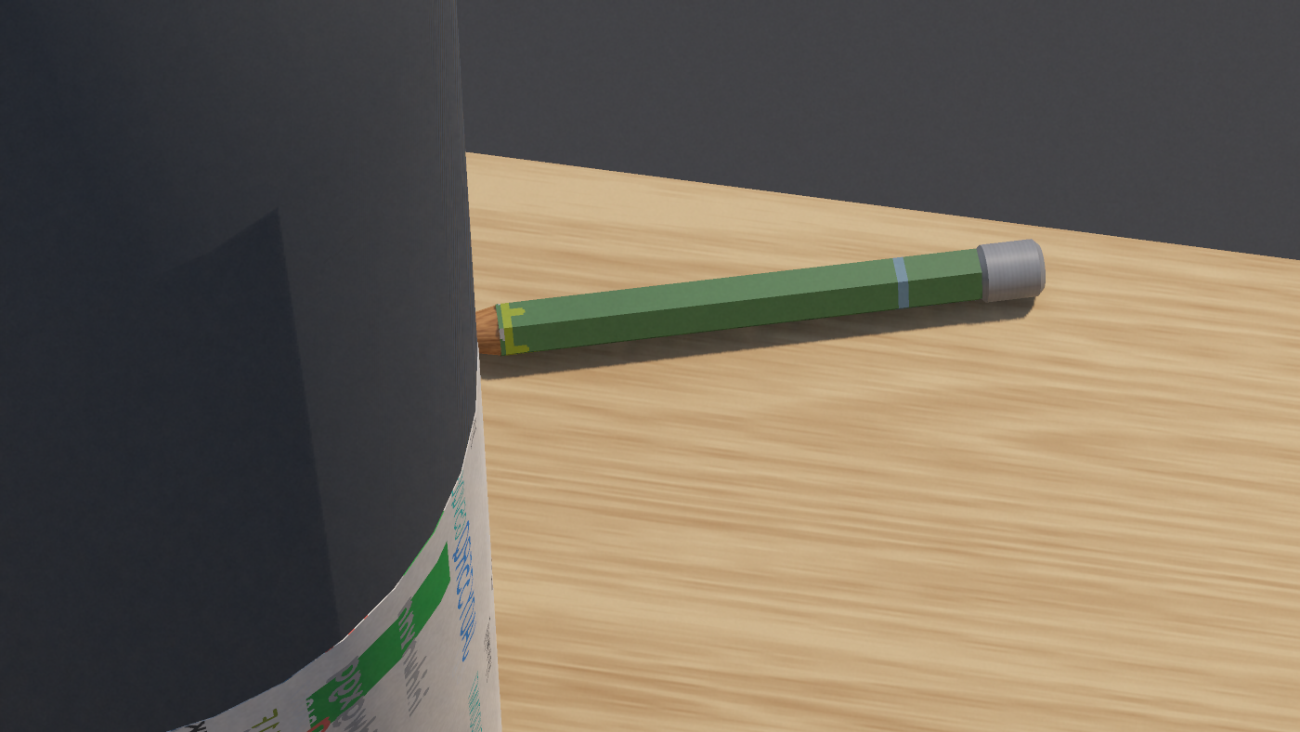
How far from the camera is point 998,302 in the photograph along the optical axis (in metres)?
0.546

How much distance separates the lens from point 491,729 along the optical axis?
1.354 ft

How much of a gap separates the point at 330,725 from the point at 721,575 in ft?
0.571

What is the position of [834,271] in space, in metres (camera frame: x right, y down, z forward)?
(0.030, -0.015, 0.538)

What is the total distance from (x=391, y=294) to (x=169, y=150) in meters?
0.041

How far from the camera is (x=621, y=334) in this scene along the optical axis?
535 millimetres

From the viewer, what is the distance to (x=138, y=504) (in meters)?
0.296

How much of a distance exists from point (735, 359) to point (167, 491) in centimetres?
25.1

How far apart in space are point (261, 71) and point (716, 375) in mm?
274

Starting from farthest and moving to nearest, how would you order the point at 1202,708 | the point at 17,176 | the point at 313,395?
the point at 1202,708
the point at 313,395
the point at 17,176

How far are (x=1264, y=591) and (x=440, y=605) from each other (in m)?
0.199

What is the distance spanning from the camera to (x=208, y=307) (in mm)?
276

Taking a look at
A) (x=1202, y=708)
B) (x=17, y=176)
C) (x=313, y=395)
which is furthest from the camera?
(x=1202, y=708)

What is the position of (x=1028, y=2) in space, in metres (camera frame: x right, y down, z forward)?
(0.167, -0.161, 1.470)

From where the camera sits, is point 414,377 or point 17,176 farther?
point 414,377

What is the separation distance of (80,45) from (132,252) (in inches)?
0.73

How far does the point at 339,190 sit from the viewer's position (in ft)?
0.918

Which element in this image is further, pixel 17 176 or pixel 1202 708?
pixel 1202 708

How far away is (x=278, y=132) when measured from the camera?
0.271 m

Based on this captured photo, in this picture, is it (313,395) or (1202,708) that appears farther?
(1202,708)

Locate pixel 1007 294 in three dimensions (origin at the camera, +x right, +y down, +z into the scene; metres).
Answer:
(0.058, -0.012, 0.541)

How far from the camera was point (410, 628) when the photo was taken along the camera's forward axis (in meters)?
0.353

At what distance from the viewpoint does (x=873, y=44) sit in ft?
4.779
